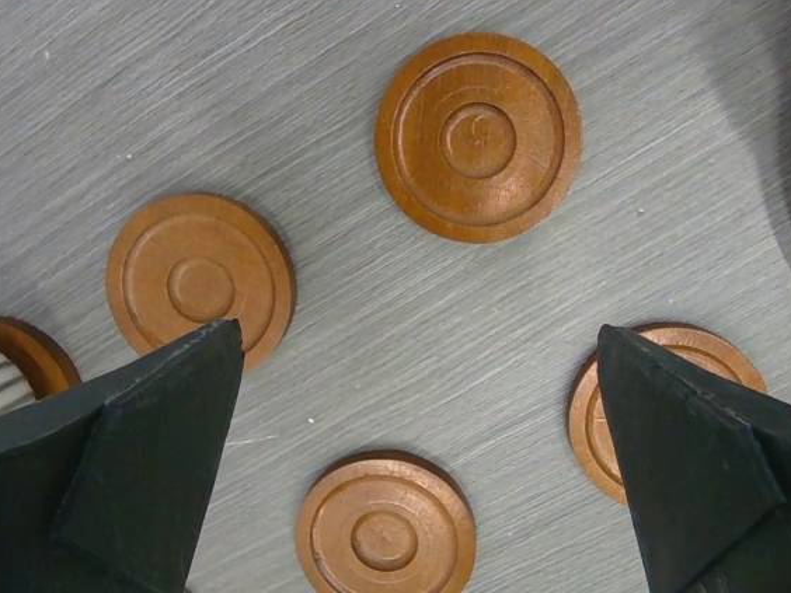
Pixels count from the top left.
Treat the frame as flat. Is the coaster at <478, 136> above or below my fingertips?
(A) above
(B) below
A
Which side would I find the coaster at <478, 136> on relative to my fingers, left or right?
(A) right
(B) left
A
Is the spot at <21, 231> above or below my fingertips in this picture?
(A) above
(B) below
A
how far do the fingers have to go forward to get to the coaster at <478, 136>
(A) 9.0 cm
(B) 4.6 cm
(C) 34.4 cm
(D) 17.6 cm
D
